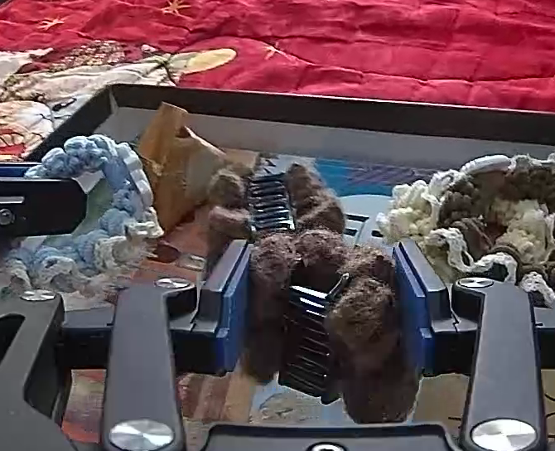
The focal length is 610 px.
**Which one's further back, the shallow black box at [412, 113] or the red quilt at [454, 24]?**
The red quilt, by depth.

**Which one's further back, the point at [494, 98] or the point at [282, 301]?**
The point at [494, 98], by depth.

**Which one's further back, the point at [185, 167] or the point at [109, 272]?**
The point at [185, 167], by depth.

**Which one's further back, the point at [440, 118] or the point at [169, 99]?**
The point at [169, 99], by depth.

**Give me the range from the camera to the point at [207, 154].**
The camera is 26 cm from the point at [207, 154].

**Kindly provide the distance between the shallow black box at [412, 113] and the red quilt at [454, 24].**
The distance is about 17 cm.

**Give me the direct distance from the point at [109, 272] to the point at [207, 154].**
Roughly 9 cm.

